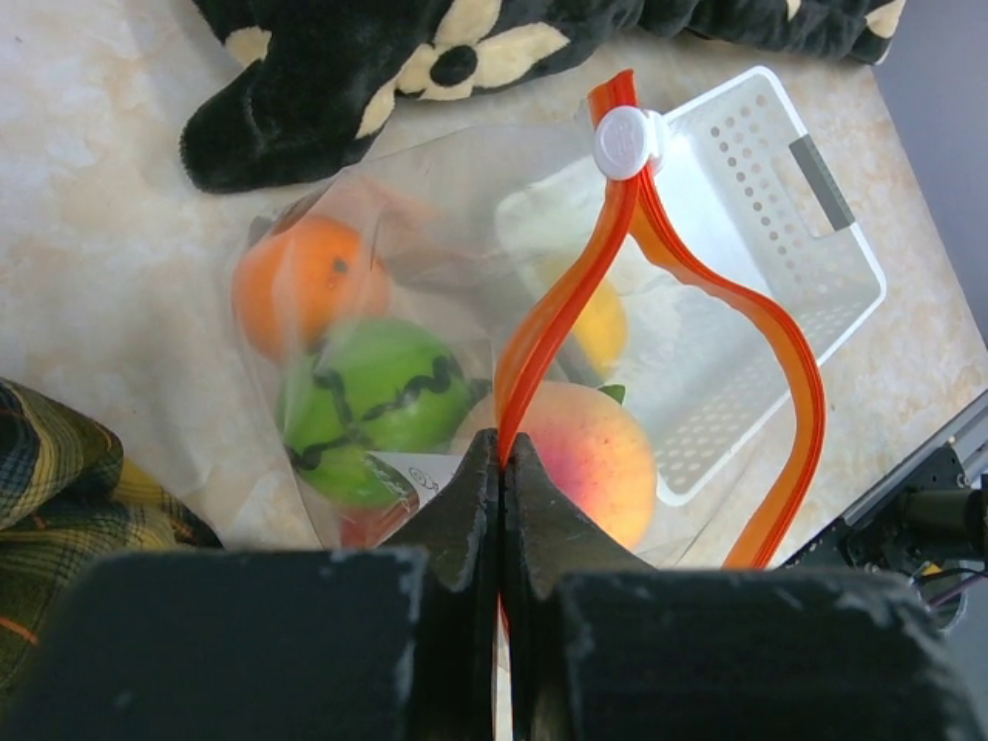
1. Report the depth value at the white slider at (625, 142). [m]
Around 0.131m.
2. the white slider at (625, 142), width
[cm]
Around 1.4cm.
